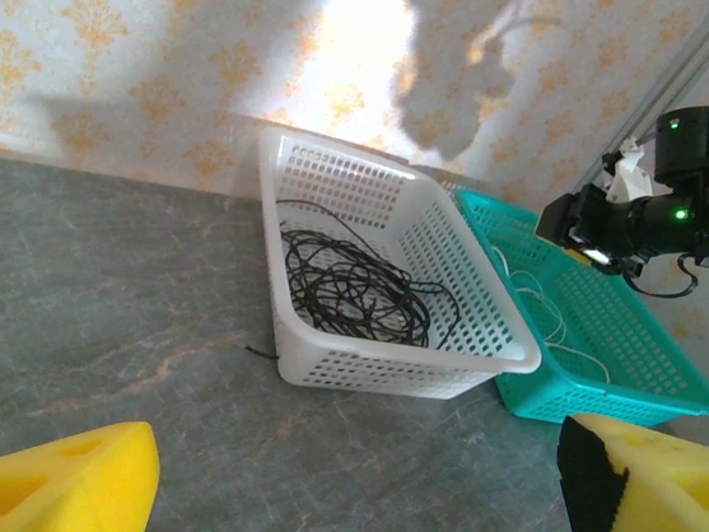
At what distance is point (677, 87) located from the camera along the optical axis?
0.749 m

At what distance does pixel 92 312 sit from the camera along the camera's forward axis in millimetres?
429

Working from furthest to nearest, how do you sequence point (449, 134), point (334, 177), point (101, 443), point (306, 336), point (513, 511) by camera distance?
point (449, 134)
point (334, 177)
point (513, 511)
point (306, 336)
point (101, 443)

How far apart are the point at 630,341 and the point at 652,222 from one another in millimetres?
274

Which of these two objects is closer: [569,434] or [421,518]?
[569,434]

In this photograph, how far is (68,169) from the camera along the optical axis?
0.554 m

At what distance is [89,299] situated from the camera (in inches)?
17.24

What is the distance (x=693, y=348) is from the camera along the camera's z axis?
71.9 centimetres

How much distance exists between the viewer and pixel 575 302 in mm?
764

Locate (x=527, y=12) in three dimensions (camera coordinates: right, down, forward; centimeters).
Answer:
(22.1, -32.4, 62.8)

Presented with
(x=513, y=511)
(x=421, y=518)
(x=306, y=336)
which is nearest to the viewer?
(x=306, y=336)

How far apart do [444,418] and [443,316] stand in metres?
0.121

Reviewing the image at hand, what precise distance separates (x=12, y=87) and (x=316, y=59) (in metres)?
0.323

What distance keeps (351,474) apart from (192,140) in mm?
425

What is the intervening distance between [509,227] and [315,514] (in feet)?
1.750

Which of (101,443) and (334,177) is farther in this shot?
(334,177)

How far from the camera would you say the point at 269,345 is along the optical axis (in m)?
0.486

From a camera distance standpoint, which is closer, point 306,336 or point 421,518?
point 306,336

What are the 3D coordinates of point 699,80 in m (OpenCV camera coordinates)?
(0.520, -0.279, 0.741)

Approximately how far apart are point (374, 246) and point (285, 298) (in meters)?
0.323

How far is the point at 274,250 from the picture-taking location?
16.73 inches

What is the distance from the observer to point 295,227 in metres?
0.649

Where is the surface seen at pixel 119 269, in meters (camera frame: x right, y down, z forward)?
(-0.225, 0.003, 0.477)
